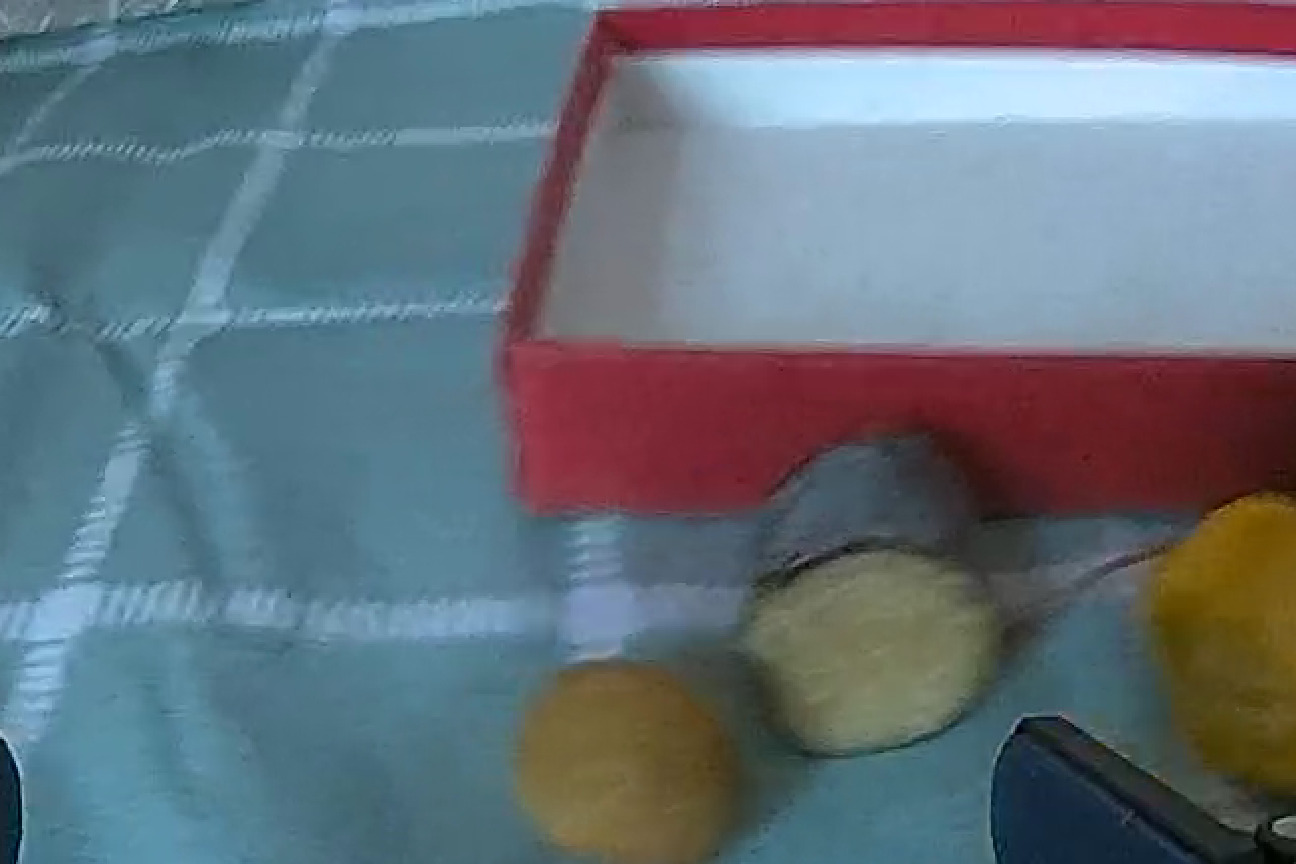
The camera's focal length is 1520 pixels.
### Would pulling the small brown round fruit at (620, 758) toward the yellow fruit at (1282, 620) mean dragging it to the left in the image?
no

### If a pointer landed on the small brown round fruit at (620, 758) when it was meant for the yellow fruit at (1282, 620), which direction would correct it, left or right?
right

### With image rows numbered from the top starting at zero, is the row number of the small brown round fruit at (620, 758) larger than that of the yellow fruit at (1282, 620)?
yes

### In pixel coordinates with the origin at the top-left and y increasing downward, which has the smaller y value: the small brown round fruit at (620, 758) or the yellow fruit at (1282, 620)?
the yellow fruit

